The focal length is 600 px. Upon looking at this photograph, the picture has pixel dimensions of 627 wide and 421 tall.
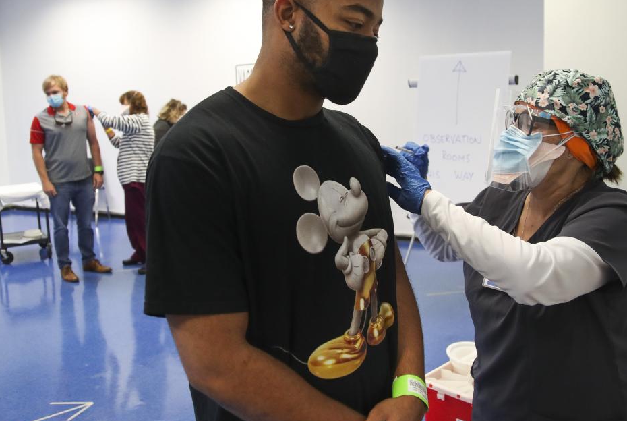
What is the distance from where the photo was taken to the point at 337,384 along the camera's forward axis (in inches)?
40.7

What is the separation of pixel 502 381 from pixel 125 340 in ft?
9.49

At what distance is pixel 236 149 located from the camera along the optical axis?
0.94 metres

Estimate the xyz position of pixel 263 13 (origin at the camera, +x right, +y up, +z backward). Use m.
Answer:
(-0.09, 0.36, -1.09)

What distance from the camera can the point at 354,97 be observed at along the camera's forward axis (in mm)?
1179

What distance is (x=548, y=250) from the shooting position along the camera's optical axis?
132cm

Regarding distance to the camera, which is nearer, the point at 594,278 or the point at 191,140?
the point at 191,140

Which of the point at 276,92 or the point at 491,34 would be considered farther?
the point at 491,34

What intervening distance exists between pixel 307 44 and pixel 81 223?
183 inches

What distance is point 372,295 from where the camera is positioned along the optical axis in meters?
1.11

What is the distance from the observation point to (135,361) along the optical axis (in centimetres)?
350

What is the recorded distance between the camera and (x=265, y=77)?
3.39 ft

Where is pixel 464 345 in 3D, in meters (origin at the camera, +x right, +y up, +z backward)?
(0.61, -0.54, -2.49)

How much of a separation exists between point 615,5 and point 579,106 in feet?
8.52

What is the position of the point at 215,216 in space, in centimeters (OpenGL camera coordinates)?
(-15, -1, -89)

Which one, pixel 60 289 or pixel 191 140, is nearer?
pixel 191 140

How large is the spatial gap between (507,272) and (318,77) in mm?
636

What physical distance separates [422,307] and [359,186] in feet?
10.9

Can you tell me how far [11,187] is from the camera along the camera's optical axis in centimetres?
598

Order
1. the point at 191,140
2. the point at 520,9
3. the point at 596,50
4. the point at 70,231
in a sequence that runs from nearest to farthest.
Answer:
the point at 191,140
the point at 596,50
the point at 520,9
the point at 70,231

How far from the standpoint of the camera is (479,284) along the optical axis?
158 centimetres

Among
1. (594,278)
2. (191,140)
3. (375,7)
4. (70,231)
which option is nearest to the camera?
(191,140)

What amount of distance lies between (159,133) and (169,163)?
4.55 m
